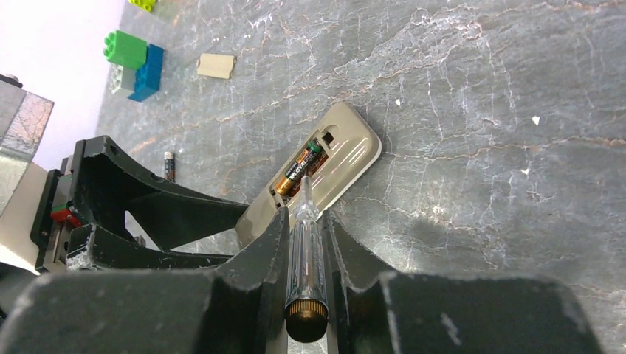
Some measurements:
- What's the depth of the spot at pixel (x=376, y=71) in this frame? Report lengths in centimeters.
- About 20.7 cm.
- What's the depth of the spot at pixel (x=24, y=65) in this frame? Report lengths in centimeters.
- About 57.2 cm.
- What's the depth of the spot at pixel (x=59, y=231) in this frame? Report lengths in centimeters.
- About 14.9 cm.
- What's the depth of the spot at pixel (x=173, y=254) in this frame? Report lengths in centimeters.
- About 17.9 cm.
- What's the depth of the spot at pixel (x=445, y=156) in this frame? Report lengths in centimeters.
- About 17.0 cm.
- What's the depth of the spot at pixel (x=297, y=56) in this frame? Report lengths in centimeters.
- About 25.9 cm.
